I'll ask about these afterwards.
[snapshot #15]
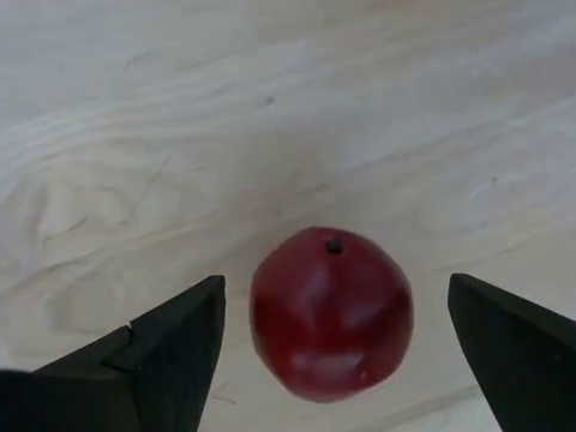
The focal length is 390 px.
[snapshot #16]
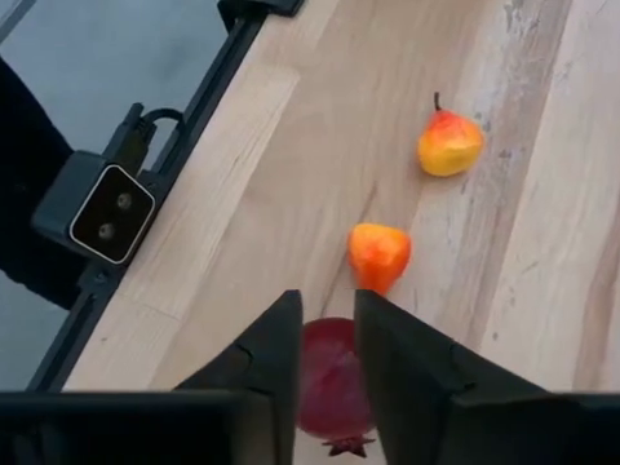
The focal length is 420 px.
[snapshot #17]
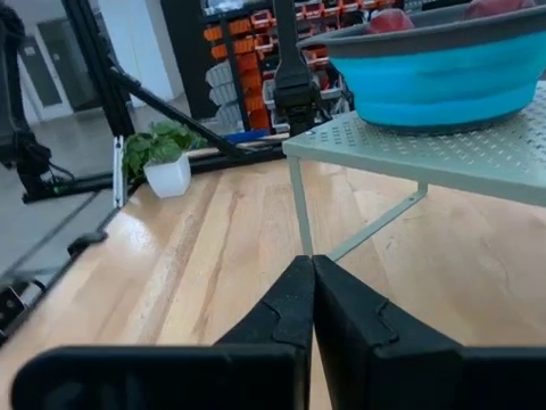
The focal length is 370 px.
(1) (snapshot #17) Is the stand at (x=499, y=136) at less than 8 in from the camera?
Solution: no
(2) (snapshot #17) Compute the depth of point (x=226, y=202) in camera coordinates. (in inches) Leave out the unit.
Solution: 24.9
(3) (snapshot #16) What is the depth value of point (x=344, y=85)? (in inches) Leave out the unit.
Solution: 10.2
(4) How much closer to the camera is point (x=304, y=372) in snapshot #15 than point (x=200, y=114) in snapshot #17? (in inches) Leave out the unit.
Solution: 173.1
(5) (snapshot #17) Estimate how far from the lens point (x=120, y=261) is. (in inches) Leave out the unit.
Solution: 20.4
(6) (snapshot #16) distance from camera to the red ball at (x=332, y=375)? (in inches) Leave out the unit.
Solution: 6.1
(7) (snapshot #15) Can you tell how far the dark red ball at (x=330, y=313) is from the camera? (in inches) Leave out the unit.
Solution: 3.7
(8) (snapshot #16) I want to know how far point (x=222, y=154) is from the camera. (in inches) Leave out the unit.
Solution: 10.0
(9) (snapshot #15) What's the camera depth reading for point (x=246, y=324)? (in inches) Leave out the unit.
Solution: 5.4
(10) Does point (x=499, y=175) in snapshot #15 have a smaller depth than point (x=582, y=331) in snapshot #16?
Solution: yes
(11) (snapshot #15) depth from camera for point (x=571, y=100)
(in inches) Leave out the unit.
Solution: 5.4
